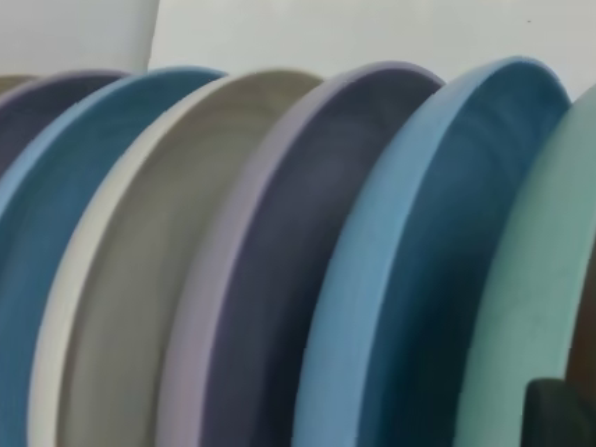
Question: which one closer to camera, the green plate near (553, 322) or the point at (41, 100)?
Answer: green plate near (553, 322)

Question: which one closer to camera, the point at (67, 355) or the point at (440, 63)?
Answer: point at (67, 355)

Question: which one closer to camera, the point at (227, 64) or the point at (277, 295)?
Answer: point at (277, 295)

